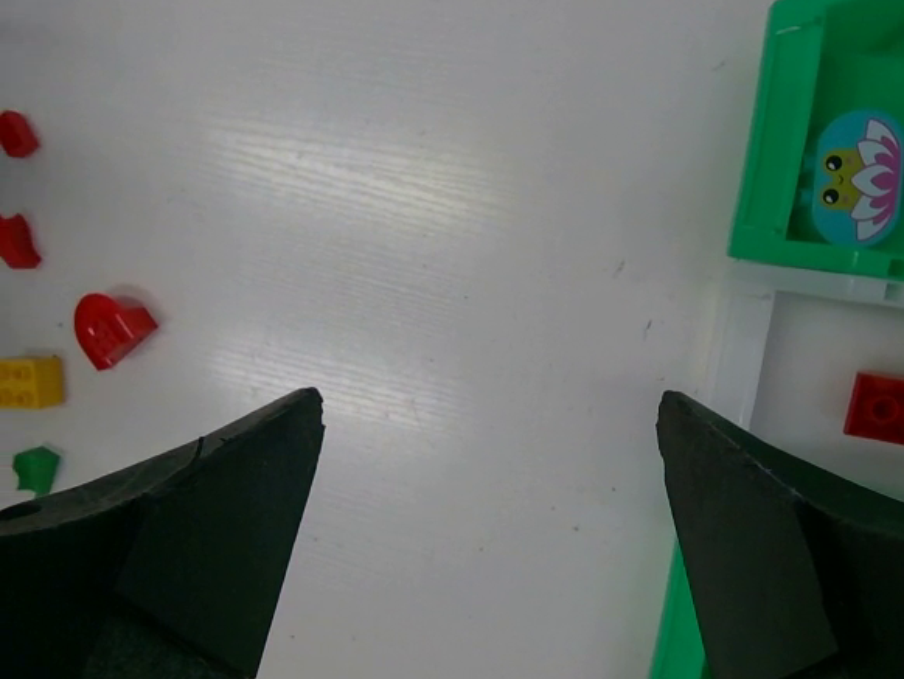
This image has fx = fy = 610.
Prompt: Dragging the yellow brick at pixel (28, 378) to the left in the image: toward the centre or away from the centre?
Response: away from the centre

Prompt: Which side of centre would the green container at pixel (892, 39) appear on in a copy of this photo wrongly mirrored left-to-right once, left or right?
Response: left

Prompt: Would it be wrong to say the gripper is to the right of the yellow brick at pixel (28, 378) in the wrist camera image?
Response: no

